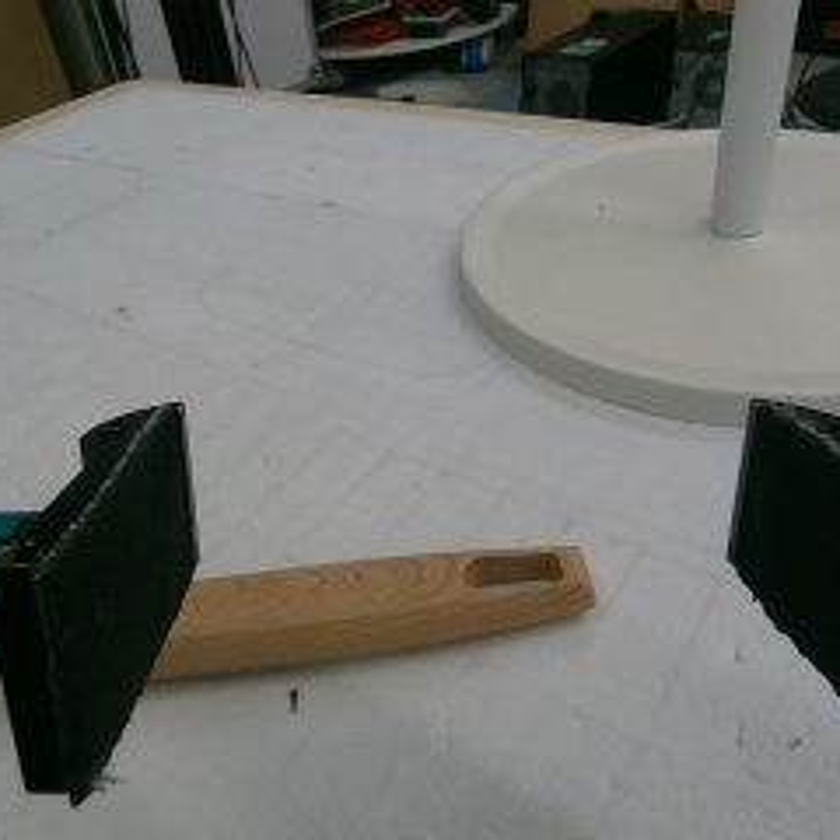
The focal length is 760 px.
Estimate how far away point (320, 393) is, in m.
0.26
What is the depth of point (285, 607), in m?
0.17
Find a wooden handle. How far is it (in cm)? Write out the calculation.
Pixel: (316, 614)
Endpoints: (363, 560), (375, 654)
Apparent size = √((375 - 363)² + (654 - 560)²) = 95 px
Actual size ≈ 2.1 cm
Depth = focal length · actual size / apparent size = 760 · 2.1 / 95 = 16.8 cm
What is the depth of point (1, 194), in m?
0.46
